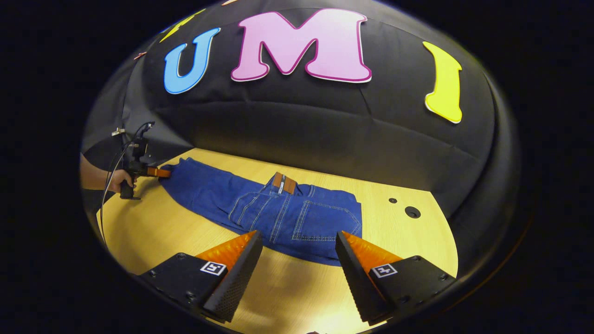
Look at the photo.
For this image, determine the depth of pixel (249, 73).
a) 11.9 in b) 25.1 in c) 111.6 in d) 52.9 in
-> a
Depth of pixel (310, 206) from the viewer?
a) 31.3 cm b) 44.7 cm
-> a
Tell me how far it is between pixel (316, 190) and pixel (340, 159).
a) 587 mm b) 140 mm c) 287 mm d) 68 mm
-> b
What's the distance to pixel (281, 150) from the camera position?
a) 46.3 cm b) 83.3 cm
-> a
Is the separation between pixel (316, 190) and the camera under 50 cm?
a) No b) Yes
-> b
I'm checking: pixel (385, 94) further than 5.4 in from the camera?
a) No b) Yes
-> b
